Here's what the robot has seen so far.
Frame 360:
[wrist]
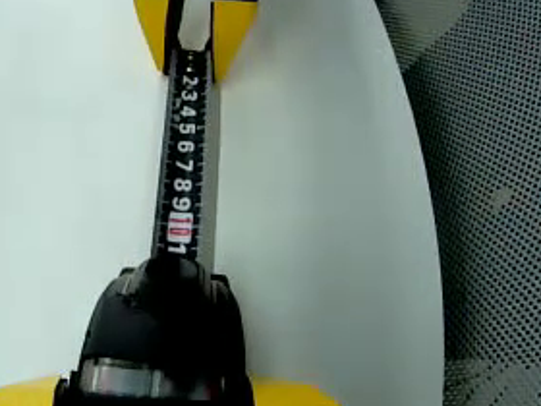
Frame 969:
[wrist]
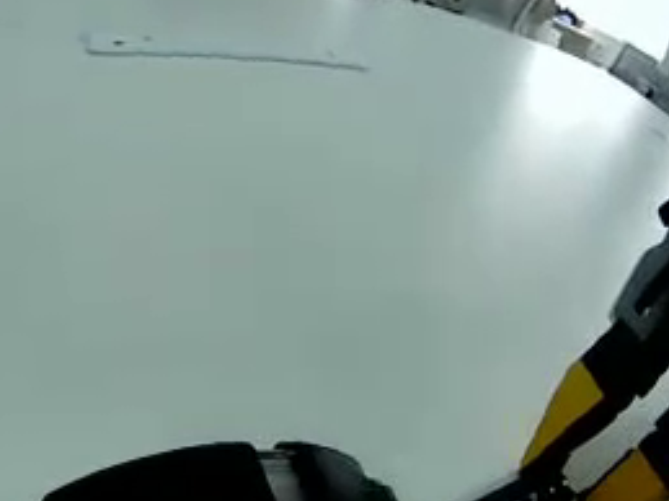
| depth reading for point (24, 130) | 28.2 cm |
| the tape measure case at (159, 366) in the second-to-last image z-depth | 8.7 cm |
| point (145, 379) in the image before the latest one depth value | 8.4 cm |
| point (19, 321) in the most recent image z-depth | 18.0 cm |
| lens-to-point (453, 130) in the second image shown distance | 45.0 cm |
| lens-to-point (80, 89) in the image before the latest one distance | 20.6 cm |
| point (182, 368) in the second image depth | 18.9 cm |
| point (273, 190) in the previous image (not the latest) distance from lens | 20.1 cm |
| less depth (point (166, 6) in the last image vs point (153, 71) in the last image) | point (153, 71) in the last image |
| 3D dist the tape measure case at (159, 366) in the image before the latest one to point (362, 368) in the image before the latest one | 12.0 cm |
